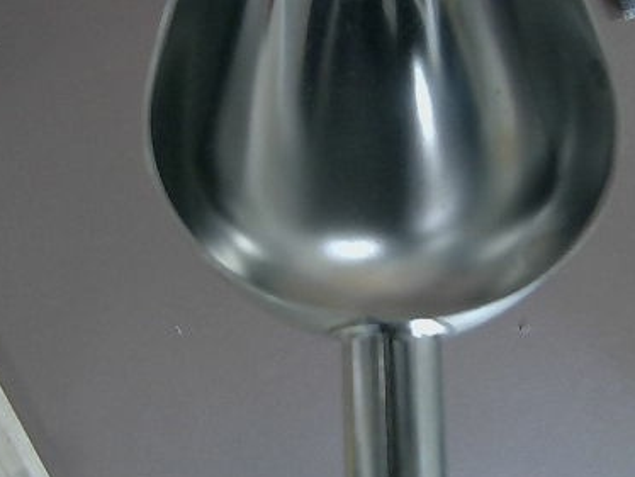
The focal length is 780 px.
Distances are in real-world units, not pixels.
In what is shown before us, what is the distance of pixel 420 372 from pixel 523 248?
2.8cm

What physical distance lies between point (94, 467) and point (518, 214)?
35.1 cm

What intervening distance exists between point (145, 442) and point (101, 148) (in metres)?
0.16

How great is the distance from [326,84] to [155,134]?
3.8 centimetres

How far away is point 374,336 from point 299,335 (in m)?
0.31

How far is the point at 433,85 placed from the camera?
0.12 metres

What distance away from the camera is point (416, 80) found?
0.12m

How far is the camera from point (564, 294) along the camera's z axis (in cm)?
45.2

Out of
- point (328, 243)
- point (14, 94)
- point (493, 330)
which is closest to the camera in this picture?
point (328, 243)

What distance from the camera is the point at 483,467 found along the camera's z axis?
1.511ft

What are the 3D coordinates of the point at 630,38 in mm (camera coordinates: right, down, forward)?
(174, -111, 433)

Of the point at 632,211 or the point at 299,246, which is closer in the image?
the point at 299,246

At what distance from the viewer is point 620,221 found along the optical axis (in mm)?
451

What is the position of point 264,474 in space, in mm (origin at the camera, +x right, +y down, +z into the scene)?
(-30, 131, 435)

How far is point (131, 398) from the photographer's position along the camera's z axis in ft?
1.36

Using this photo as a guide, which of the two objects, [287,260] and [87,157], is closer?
[287,260]

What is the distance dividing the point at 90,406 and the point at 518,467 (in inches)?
9.79

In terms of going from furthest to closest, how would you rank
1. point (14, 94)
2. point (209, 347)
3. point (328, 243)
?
point (209, 347), point (14, 94), point (328, 243)

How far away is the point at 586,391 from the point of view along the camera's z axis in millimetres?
465

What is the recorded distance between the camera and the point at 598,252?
45.1 centimetres

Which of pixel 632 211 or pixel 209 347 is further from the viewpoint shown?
pixel 632 211

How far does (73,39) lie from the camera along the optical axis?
0.38 m

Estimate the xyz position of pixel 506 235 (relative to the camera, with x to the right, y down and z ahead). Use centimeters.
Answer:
(3.0, -0.1, 12.3)
